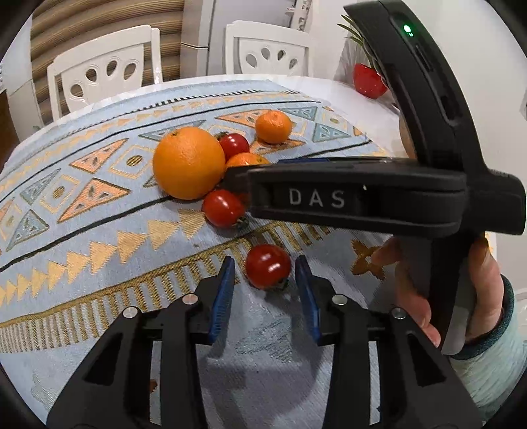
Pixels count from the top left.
How wide is the small red tomato, so I know how far to open the claw? (Unit: inches)
Answer: 1 inch
Please tell me the depth of the tablecloth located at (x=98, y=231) as seen from the camera.
A) 3 inches
B) 5 inches
Answer: B
How far away from the viewer does the small red tomato sit?
A) 2 inches
B) 7 inches
C) 3 inches
D) 5 inches
Answer: D
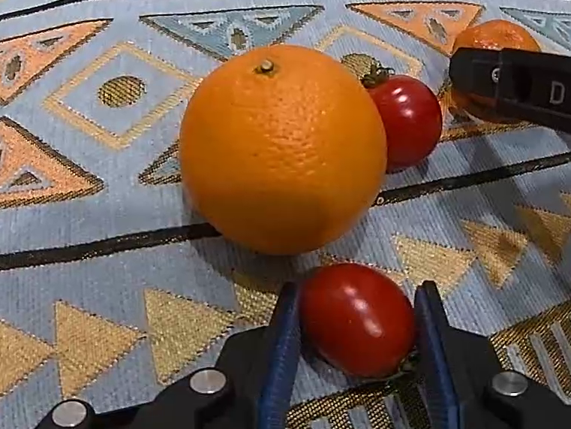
Please tell me the depth of the tomato as seen from the camera.
A) 4 inches
B) 3 inches
C) 2 inches
Answer: A
